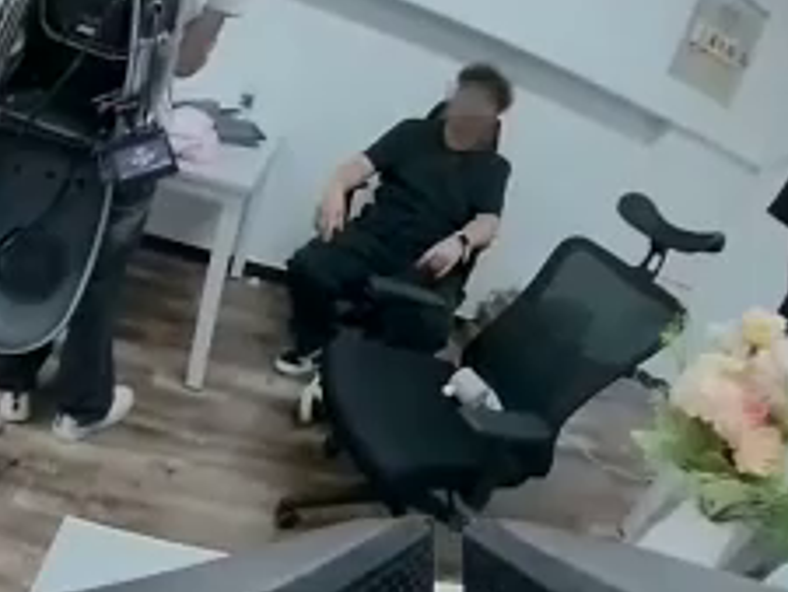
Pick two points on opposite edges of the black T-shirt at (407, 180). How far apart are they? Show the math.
True span ≈ 45.1 cm
Edge pixels: (372, 162), (474, 216)
Span in the image = √((474 − 372)² + (216 − 162)²) = 115 px
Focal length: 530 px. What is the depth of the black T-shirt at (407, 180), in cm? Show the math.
Depth = focal length × true span / span in the image = 530 × 45.1 / 115 = 207.9 cm
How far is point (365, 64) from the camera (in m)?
2.236
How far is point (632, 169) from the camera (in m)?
2.618
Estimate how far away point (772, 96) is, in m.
2.554
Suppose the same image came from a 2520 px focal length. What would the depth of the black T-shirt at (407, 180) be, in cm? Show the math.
Depth = focal length × true span / span in the image = 2520 × 45.1 / 115 = 988.3 cm
